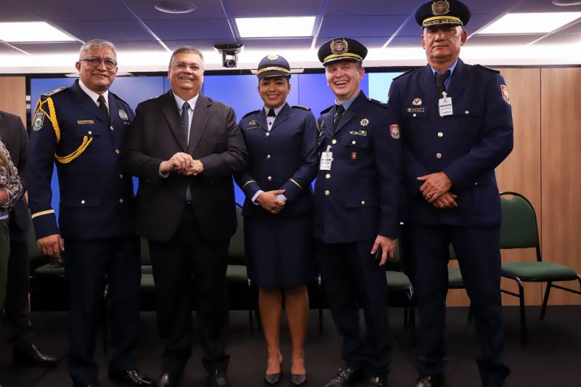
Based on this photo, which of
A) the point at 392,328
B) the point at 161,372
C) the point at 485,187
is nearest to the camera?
the point at 485,187

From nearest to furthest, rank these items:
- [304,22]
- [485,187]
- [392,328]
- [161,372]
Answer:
[485,187], [161,372], [392,328], [304,22]

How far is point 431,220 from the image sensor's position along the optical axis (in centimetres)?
239

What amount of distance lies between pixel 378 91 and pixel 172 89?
113 inches

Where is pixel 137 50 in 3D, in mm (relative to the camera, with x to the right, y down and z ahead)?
(-1880, -1759, 5750)

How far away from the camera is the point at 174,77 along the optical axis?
254 centimetres

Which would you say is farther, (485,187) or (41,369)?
(41,369)

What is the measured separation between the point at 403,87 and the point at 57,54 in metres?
4.99

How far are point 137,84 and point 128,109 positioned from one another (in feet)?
7.78

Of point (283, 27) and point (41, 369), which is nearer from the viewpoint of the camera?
point (41, 369)

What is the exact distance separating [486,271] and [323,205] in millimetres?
890

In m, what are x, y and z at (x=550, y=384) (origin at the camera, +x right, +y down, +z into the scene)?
(1.53, 1.12, 2.75)

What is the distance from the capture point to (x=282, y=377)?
9.17ft

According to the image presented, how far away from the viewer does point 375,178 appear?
253cm

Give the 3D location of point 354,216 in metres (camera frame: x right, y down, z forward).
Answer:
(0.34, 0.12, 2.49)

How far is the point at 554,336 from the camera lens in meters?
3.68

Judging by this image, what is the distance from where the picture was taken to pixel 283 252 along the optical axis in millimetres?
2605

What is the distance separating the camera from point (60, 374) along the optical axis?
294cm

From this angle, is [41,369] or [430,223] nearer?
[430,223]

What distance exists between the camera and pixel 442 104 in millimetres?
2377

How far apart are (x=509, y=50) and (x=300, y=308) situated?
4.92 meters

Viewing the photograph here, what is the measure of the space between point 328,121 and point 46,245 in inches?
64.8

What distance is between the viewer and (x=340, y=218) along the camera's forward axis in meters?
2.50
